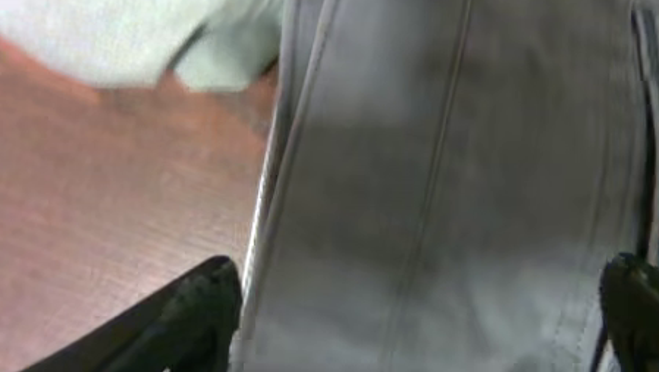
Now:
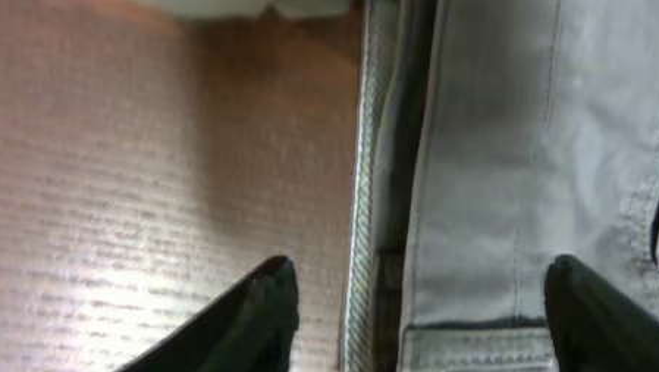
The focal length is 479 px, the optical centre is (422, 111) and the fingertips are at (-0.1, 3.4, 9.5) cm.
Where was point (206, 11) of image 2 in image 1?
[102, 76]
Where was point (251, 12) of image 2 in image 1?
[147, 79]
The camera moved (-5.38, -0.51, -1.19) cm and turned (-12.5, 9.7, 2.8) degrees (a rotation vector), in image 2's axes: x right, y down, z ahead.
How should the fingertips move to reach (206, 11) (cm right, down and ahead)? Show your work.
In image 1: (102, 76)
Lens distortion: small
Corrected for the turn = (102, 76) rotated by (12.5, -9.7, -2.8) degrees = (-54, -25)
Shift in x = -54 - 206 = -260 px
Pixels from centre = -54 - 422 = -476 px
Depth = (focal length * move right - pixels from centre * move ahead) / shift = (479 * (-5.38) - (-476) * (-1.19)) / (-260) = (-2577.02 - 566.44) / (-260) = -3143.46 / (-260) = 12.1 cm
Right of the camera = (x - centre x) * depth / focal length = (206 - 422) * 12.1 / 479 = -5.5 cm
Down from the camera = (y - centre y) * depth / focal length = (11 - 111) * 12.1 / 479 = -2.5 cm
Offset = (right, down, depth) - fingertips = (-5.5, -2.5, 12.1) - (-0.1, 3.4, 9.5) = (-5.4, -5.9, 2.6) cm
If I closed now, would that point be between the fingertips? no
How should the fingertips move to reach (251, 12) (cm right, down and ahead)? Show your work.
In image 1: (147, 79)
Lens distortion: small
Corrected for the turn = (147, 79) rotated by (12.5, -9.7, -2.8) degrees = (7, -22)
Shift in x = 7 - 251 = -244 px
Pixels from centre = 7 - 422 = -415 px
Depth = (focal length * move right - pixels from centre * move ahead) / shift = (479 * (-5.38) - (-415) * (-1.19)) / (-244) = (-2577.02 - 493.85) / (-244) = -3070.87 / (-244) = 12.6 cm
Right of the camera = (x - centre x) * depth / focal length = (251 - 422) * 12.6 / 479 = -4.5 cm
Down from the camera = (y - centre y) * depth / focal length = (12 - 111) * 12.6 / 479 = -2.6 cm
Offset = (right, down, depth) - fingertips = (-4.5, -2.6, 12.6) - (-0.1, 3.4, 9.5) = (-4.4, -6.0, 3.1) cm
If I closed now, would that point be between the fingertips? no
